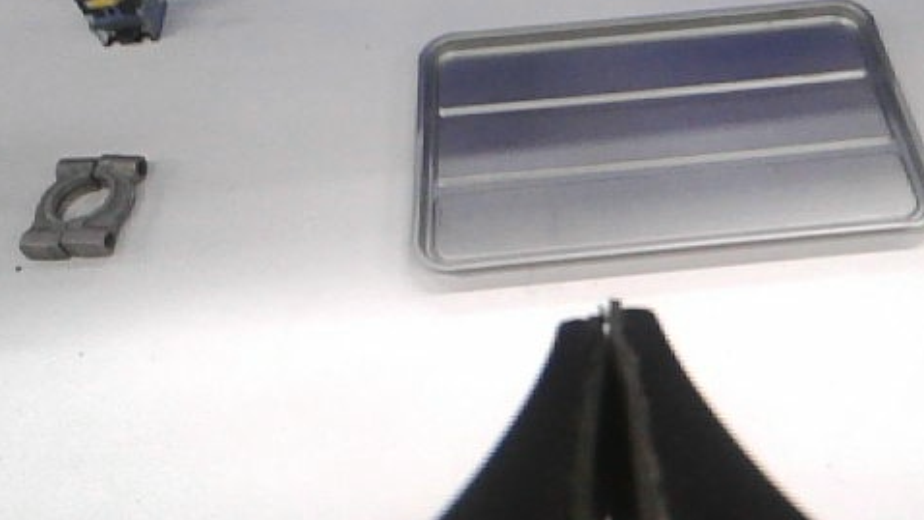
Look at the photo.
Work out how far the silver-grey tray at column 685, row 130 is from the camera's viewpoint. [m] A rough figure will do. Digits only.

0.46

